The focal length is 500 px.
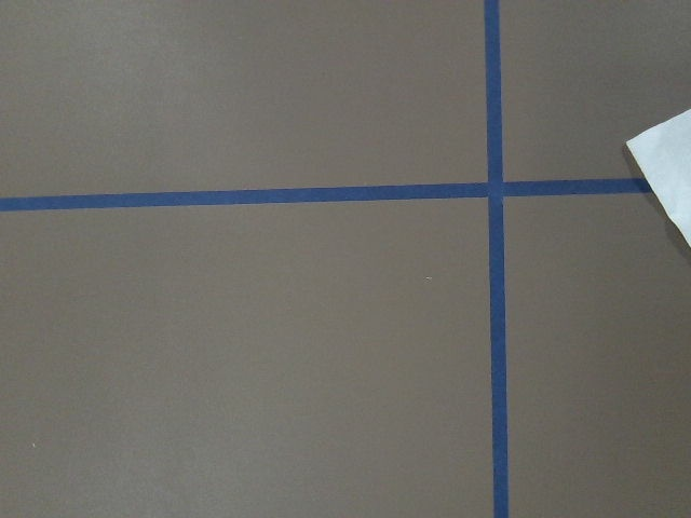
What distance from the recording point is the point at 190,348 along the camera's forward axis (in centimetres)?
35.8

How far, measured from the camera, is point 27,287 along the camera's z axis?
1.213ft

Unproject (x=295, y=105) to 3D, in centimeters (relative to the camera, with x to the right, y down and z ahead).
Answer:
(-3.5, -10.9, 34.8)

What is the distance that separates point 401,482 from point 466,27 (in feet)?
1.02

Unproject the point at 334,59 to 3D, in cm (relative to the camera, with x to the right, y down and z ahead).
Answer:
(-0.8, -13.9, 34.5)

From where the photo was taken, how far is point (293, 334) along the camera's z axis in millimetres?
351

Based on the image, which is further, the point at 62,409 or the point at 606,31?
the point at 62,409

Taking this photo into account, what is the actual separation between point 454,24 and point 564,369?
0.795 ft

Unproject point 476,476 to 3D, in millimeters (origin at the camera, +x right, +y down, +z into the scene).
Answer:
(88, 145, 340)

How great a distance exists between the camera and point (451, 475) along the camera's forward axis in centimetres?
34.2

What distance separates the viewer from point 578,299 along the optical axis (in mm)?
332

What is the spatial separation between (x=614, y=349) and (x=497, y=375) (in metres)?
0.08

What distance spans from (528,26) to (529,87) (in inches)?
1.61

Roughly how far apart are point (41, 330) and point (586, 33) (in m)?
0.43

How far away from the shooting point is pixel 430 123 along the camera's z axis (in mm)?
339

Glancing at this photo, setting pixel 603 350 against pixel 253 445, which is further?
pixel 253 445

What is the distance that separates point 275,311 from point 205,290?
0.05 metres

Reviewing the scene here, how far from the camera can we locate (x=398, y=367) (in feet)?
1.13

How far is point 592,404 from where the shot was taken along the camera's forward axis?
1.089ft

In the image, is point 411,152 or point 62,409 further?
point 62,409

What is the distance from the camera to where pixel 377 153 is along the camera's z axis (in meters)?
0.34
